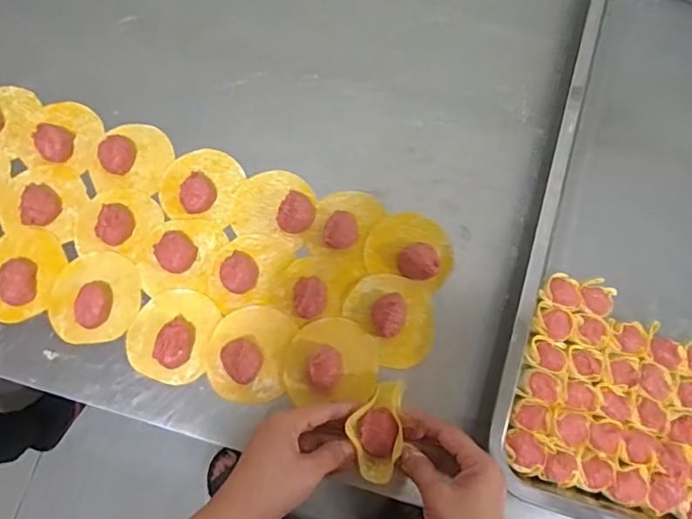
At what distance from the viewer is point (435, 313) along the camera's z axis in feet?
1.648

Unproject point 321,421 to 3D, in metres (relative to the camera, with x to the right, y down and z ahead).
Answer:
(-0.020, 0.128, 0.434)

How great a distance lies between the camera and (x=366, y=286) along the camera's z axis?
50.9cm

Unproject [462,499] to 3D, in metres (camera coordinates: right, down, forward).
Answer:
(0.081, 0.166, 0.382)

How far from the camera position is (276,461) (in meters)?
0.395

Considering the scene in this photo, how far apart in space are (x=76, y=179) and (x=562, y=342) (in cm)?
47.5

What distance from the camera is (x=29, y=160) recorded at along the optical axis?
0.539 metres

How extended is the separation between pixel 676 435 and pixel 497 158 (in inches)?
11.40

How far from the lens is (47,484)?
1.199 meters

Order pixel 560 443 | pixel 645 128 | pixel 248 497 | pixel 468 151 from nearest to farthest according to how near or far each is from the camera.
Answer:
pixel 248 497
pixel 560 443
pixel 468 151
pixel 645 128

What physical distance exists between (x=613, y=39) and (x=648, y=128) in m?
0.103

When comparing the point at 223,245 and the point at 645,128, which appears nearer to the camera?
the point at 223,245

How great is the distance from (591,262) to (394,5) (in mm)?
333

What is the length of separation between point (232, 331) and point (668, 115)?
516 millimetres

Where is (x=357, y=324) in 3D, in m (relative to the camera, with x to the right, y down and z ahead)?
(0.011, 0.059, 0.500)

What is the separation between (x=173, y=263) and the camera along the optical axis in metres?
0.498

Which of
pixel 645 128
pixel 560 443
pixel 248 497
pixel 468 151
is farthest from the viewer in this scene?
pixel 645 128

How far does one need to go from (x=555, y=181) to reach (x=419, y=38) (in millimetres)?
213

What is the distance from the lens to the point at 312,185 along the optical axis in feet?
1.769

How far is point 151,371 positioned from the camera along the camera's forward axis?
1.599 feet

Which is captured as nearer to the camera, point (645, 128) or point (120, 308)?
point (120, 308)

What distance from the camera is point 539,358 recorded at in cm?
46.6
